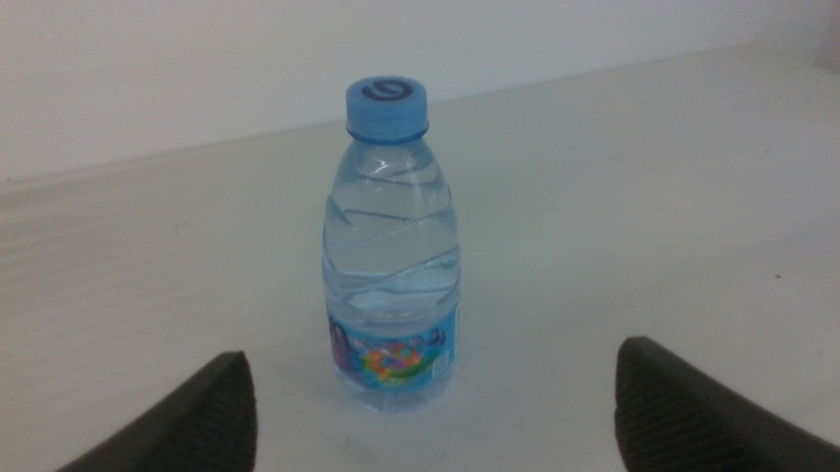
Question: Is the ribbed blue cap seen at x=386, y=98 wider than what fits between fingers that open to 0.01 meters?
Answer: yes

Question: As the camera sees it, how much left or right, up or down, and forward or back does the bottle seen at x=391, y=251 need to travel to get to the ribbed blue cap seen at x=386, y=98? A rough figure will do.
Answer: 0.00 meters left, 0.06 meters up and 0.02 meters back

